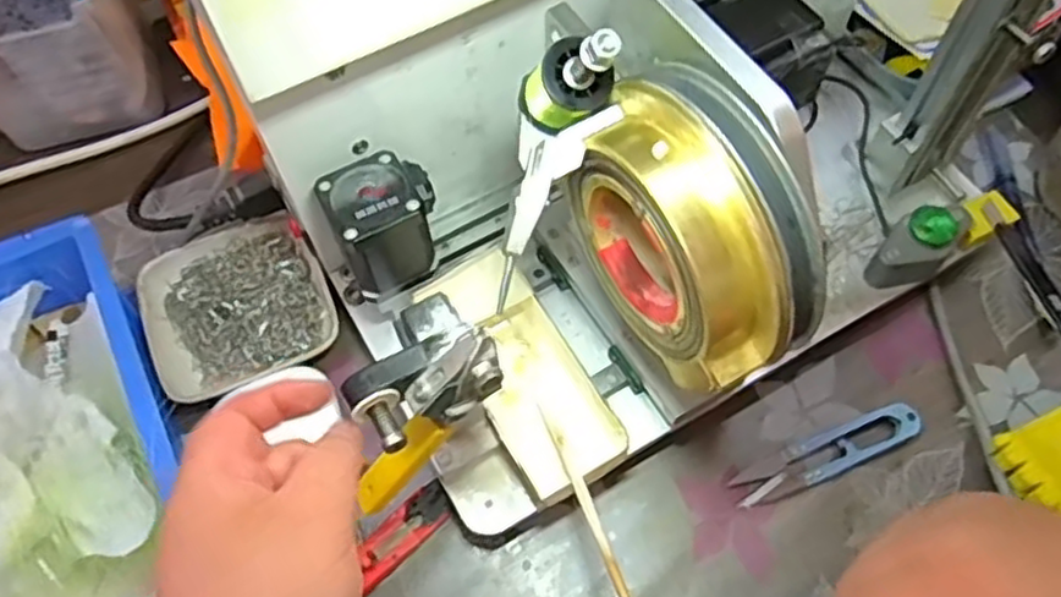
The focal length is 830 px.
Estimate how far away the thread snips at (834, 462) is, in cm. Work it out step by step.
Edges: (738, 504), (923, 425)
Real size ≈ 10.4 cm
Apparent size = √((923 - 738)² + (504 - 425)²) = 201 px
Depth = focal length · real size / apparent size = 830 · 10.4 / 201 = 42.9 cm
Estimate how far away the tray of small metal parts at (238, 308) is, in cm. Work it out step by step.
Edges: (147, 345), (323, 273)
Real size ≈ 10.6 cm
Apparent size = √((323 - 147)² + (345 - 273)²) = 190 px
Depth = focal length · real size / apparent size = 830 · 10.6 / 190 = 46.3 cm
